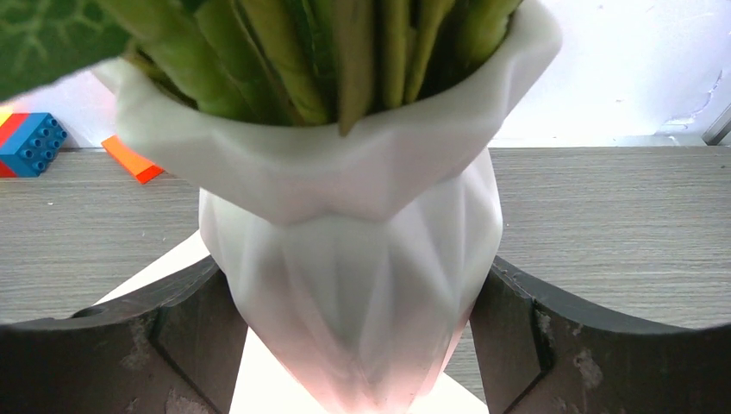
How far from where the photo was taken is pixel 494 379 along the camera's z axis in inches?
4.41

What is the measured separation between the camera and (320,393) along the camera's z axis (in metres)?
0.115

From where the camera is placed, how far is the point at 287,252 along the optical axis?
75 millimetres

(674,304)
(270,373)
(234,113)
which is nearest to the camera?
(234,113)

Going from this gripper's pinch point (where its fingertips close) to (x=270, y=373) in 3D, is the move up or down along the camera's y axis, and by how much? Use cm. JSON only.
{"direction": "down", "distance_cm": 9.5}

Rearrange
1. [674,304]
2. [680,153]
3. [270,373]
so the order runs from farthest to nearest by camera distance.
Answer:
1. [680,153]
2. [674,304]
3. [270,373]

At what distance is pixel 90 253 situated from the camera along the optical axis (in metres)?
0.314

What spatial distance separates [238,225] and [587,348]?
0.235 ft

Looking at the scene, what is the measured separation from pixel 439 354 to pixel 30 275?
356 millimetres

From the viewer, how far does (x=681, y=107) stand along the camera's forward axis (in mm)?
386

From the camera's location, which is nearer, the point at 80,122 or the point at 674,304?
the point at 674,304

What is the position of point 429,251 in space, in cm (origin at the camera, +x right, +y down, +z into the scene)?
(1.3, 0.9, 7.9)

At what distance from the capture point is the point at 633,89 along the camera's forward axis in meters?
0.371

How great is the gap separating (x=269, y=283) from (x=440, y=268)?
3.8 cm

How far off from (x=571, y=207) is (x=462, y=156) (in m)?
0.319

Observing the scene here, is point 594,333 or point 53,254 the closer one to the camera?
point 594,333

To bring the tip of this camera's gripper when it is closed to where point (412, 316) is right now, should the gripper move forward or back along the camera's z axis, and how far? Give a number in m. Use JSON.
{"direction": "back", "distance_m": 0.063}

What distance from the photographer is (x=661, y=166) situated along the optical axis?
0.367 m

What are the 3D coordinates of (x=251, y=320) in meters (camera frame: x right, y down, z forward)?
(-0.029, 0.028, 0.093)

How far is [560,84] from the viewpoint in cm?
36.8

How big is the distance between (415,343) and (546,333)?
31mm

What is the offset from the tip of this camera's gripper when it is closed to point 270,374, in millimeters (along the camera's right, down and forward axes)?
(-63, 95, 101)

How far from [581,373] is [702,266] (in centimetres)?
32.5

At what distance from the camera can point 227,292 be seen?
11.2 cm

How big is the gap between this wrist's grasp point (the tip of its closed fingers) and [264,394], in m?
0.155

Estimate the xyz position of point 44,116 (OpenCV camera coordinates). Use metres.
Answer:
(-0.337, -0.096, 0.384)
